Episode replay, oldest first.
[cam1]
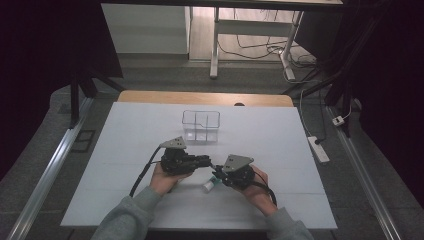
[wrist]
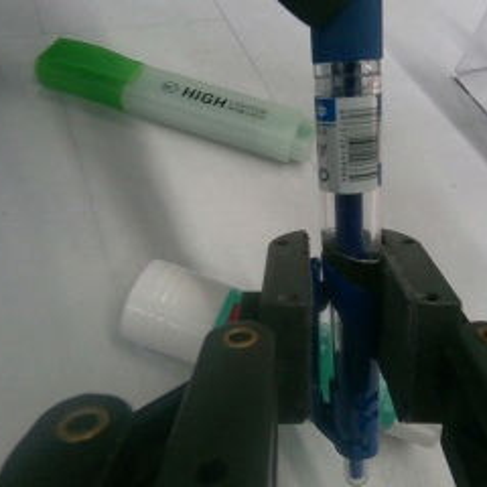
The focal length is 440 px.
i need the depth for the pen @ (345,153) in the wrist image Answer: about 8.4 centimetres
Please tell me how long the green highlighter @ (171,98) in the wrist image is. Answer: about 11.7 centimetres
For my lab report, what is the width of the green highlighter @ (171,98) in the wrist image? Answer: about 2.2 centimetres
